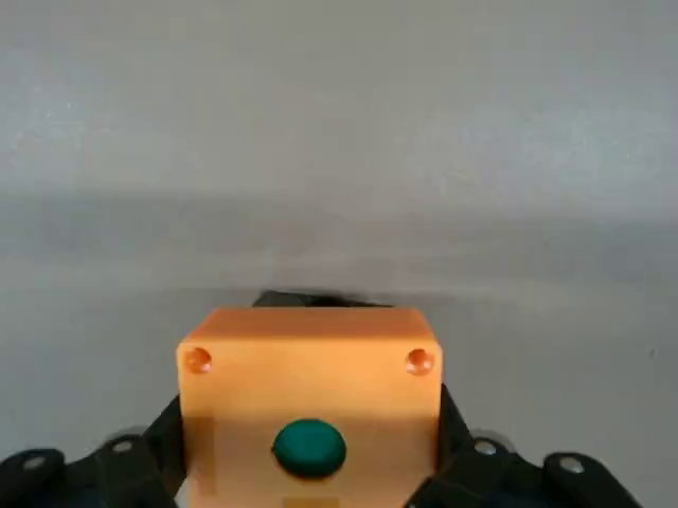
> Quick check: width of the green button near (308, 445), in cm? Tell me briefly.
2.2 centimeters
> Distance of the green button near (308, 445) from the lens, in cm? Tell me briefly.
Close to 12.0 centimeters.
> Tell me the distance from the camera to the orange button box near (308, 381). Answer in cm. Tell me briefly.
Roughly 11.6 centimeters.
